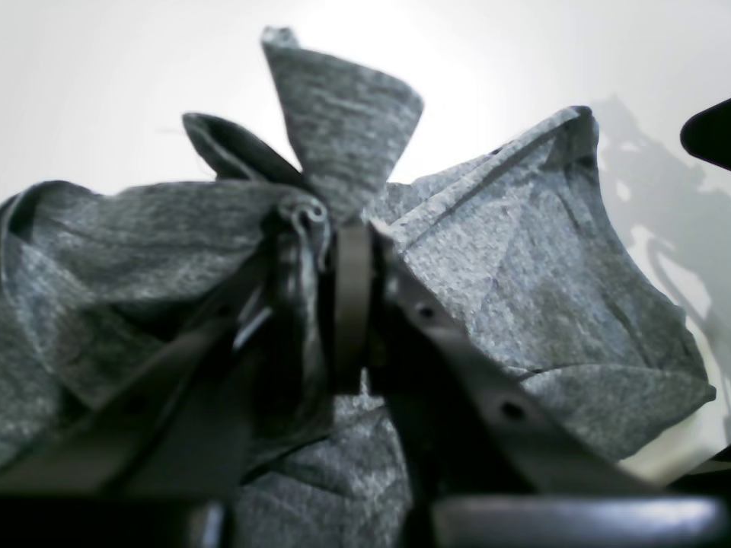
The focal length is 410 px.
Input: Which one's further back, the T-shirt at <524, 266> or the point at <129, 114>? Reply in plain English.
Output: The T-shirt at <524, 266> lies farther out.
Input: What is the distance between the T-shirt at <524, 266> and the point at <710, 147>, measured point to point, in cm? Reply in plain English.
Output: approx 11.8 centimeters
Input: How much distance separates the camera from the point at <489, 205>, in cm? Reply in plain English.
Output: About 26.9 centimeters.
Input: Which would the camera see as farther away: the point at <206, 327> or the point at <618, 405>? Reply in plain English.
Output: The point at <618, 405> is the farther one.
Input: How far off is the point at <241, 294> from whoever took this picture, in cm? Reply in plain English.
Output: Roughly 8.9 centimeters.
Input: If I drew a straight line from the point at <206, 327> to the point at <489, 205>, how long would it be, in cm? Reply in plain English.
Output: Estimated: 22.5 centimeters.
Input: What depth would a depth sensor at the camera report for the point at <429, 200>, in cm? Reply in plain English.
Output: Approximately 25.0 centimeters.
